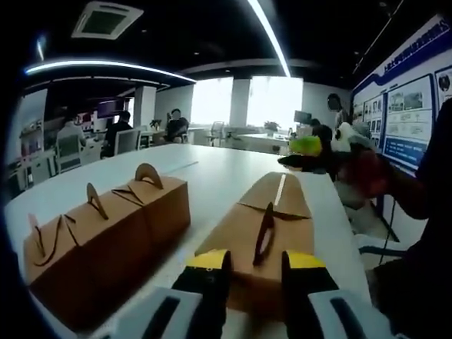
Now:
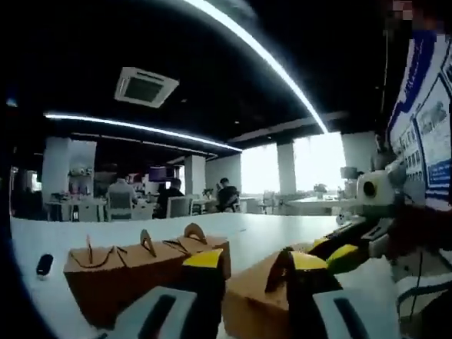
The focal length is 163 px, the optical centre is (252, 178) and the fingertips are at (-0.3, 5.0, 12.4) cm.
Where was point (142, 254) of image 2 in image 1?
[91, 217]
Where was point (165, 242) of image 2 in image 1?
[115, 191]
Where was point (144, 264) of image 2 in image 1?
[96, 235]
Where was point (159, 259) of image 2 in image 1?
[111, 222]
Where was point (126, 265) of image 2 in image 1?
[77, 243]
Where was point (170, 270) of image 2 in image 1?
[126, 232]
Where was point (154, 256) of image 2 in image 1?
[105, 218]
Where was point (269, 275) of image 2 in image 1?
[256, 248]
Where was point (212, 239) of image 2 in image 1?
[168, 181]
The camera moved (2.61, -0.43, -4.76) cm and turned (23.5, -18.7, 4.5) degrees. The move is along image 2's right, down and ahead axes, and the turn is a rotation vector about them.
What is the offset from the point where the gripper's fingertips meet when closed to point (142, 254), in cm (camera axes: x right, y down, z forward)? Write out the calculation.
In image 1: (91, 217)
Lens distortion: too large to triangulate
Depth by eye ≈ 17.6 cm
Right of the camera ≈ -15.8 cm
Down from the camera ≈ 10.9 cm
From the fingertips = (right, down, depth) − fingertips = (-15.8, 10.9, 17.6) − (-0.3, 5.0, 12.4) = (-15.5, 5.9, 5.2) cm
Is that point where the fingertips would close? no
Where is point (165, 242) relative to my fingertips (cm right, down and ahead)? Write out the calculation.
In image 1: (115, 191)
Lens distortion: too large to triangulate
Depth by eye ≈ 24.6 cm
Right of the camera ≈ -15.6 cm
Down from the camera ≈ 11.5 cm
From the fingertips = (right, down, depth) − fingertips = (-15.6, 11.5, 24.6) − (-0.3, 5.0, 12.4) = (-15.3, 6.5, 12.2) cm
Is that point where the fingertips would close? no
